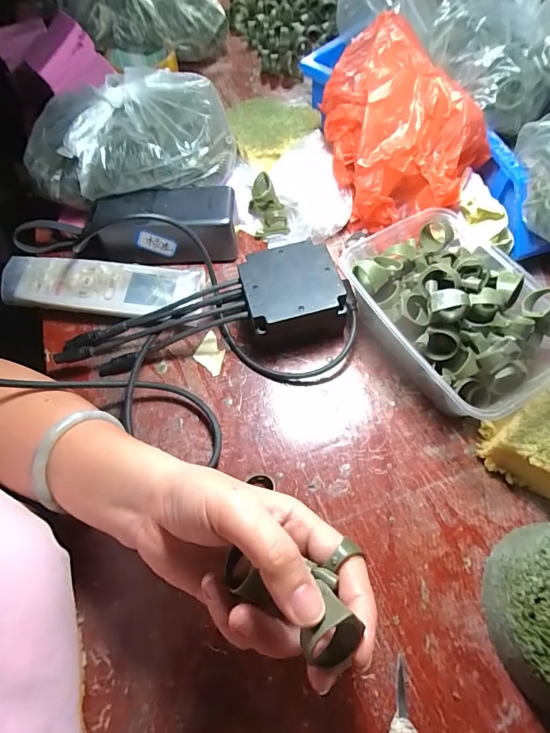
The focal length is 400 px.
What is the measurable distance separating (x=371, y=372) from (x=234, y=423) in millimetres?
122

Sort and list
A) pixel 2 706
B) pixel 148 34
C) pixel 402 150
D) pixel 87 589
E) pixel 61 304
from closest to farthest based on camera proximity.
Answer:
1. pixel 2 706
2. pixel 87 589
3. pixel 402 150
4. pixel 61 304
5. pixel 148 34

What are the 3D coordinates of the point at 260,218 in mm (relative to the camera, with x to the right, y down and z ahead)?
(-16, -156, 423)

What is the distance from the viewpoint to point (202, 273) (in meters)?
0.373

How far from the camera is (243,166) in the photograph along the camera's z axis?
0.419 metres

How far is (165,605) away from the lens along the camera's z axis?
10.48 inches

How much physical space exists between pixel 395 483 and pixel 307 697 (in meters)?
0.142

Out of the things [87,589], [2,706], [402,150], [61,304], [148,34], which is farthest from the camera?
[148,34]

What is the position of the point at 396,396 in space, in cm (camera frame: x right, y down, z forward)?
(9.9, 2.4, 32.6)

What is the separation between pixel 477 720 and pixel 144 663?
20.0 centimetres

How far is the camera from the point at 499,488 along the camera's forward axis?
288 millimetres

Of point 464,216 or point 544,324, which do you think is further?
point 464,216

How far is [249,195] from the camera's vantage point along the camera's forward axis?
0.417 m

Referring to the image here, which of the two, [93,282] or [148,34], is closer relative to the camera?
[93,282]

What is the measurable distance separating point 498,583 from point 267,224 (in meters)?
0.353

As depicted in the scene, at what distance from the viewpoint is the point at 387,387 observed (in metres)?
0.330

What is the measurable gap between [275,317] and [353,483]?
0.137 m

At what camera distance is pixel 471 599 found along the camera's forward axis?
257 mm

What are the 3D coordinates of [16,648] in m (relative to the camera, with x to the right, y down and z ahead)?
(-0.119, 0.130, 0.183)

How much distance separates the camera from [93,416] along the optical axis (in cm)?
27.7

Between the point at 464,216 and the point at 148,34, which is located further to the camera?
the point at 148,34

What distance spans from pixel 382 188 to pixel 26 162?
13.49 inches

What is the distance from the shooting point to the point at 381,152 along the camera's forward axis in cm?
32.9
